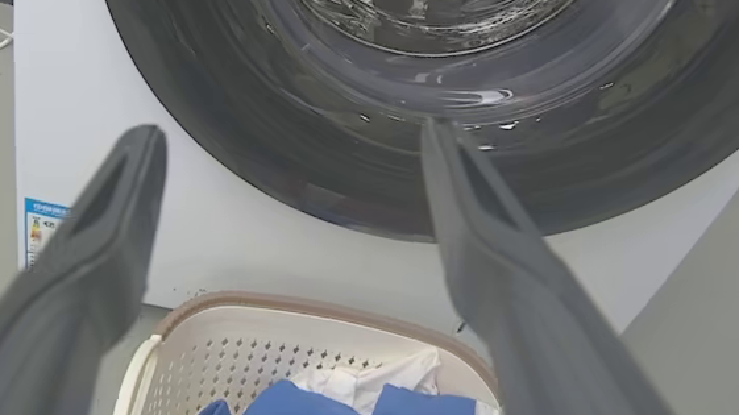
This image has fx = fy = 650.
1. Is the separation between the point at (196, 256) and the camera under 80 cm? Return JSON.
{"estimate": true}
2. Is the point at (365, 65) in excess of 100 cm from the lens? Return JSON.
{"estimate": false}
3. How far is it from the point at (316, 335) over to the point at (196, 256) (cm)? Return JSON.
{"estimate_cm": 13.7}
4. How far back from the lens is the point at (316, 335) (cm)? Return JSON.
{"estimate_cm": 60.0}
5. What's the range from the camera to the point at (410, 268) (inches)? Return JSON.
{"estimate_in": 25.0}
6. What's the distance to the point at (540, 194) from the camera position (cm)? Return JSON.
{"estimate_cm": 51.0}
